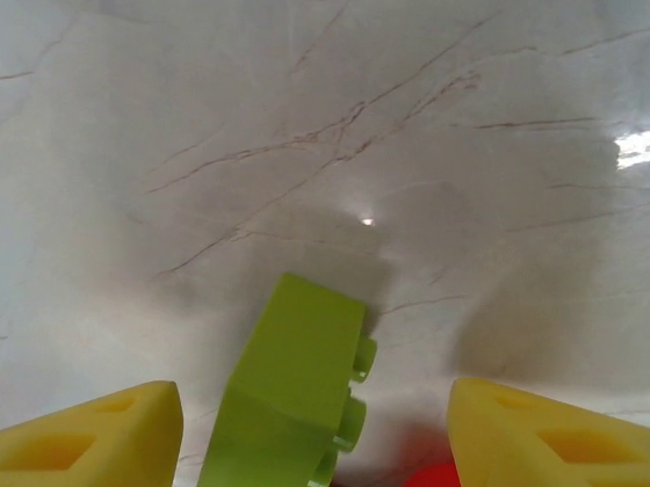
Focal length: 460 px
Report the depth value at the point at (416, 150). 78 millimetres
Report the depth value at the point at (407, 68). 71 millimetres
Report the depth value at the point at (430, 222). 84 millimetres
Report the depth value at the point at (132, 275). 108 millimetres
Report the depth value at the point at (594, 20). 63 millimetres
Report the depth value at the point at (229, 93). 79 millimetres
